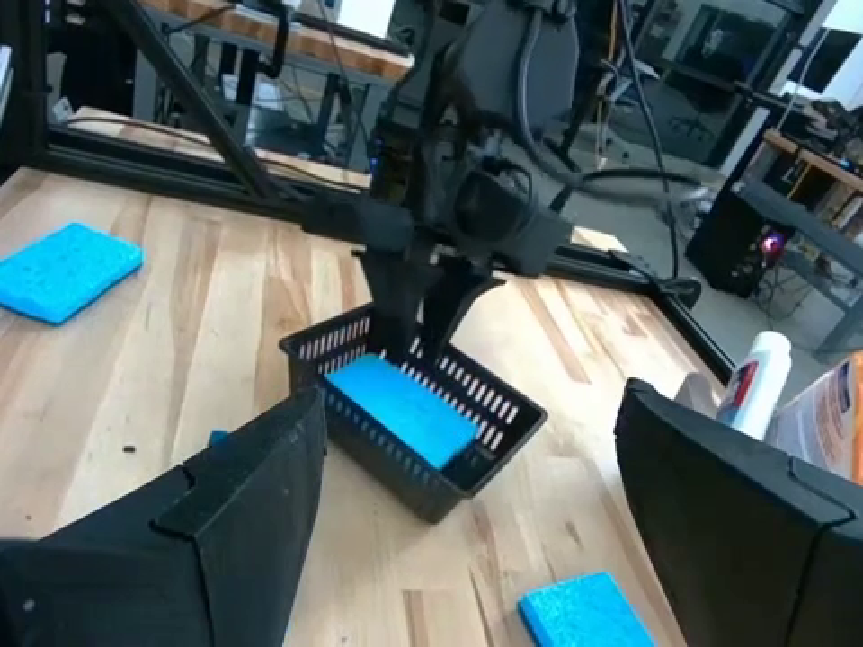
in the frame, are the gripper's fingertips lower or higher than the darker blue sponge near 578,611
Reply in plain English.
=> The gripper's fingertips are higher in the frame.
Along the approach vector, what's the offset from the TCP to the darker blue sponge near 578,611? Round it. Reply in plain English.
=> I'd say 6 inches.
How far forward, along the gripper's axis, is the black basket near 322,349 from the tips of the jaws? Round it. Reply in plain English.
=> Close to 11 inches.
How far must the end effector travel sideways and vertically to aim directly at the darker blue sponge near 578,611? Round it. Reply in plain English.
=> Just 3 inches right and 8 inches down.
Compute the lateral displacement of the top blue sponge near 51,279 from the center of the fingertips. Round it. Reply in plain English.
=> Looks like 11 inches left.
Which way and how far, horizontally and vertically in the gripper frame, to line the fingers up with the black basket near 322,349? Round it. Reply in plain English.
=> Go 3 inches left and 4 inches down.
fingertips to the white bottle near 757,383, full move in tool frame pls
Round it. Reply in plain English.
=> It's 9 inches right, 5 inches down and 11 inches forward in the gripper's frame.
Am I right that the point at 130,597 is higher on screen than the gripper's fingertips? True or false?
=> False.
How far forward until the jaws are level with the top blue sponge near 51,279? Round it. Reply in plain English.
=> Roughly 12 inches ahead of the tips.
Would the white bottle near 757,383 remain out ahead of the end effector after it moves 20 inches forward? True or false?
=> false
